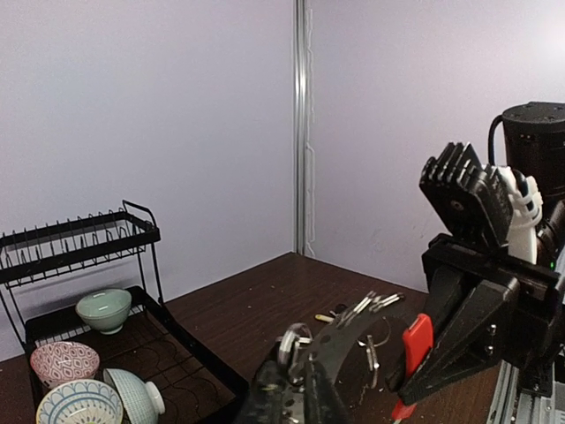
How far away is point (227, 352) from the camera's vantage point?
50.9 cm

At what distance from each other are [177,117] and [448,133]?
651 millimetres

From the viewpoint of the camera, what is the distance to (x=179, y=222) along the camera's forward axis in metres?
0.681

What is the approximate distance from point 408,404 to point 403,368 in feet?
0.072

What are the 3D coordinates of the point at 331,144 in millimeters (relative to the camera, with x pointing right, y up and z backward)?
(123, 235, -885)

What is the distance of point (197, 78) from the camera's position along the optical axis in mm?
643

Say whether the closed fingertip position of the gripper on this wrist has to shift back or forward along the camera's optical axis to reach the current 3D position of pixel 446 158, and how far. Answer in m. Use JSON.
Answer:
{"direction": "forward", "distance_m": 0.025}

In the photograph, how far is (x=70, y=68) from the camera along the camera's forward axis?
0.419m

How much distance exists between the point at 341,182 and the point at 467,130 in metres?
0.405

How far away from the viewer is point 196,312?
24.93 inches

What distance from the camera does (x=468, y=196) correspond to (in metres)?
0.109

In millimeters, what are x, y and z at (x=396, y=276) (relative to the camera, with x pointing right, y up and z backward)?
(307, -162, -818)

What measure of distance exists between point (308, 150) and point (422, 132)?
38.2cm

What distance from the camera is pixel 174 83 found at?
23.70 inches

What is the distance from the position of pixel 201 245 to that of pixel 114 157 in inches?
12.33

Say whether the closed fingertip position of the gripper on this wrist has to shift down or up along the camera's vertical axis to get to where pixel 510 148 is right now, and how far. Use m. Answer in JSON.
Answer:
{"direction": "up", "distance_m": 0.102}

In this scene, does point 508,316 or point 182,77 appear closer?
point 508,316

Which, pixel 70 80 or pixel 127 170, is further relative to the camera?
pixel 127 170

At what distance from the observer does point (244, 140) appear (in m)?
0.789

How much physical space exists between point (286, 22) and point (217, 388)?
99.5 cm

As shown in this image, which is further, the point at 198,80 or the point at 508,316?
the point at 198,80

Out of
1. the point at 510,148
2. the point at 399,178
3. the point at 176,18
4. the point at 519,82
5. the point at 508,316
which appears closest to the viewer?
the point at 508,316

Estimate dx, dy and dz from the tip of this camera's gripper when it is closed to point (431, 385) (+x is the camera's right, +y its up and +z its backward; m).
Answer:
(0.077, -0.039, -0.042)

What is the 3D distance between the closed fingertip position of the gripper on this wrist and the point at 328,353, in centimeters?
1.7

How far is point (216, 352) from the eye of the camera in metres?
0.506

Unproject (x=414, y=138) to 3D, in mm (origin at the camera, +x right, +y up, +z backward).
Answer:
(318, 214, -704)

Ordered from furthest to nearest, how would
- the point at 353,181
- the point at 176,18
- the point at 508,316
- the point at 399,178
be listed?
the point at 353,181 → the point at 399,178 → the point at 176,18 → the point at 508,316
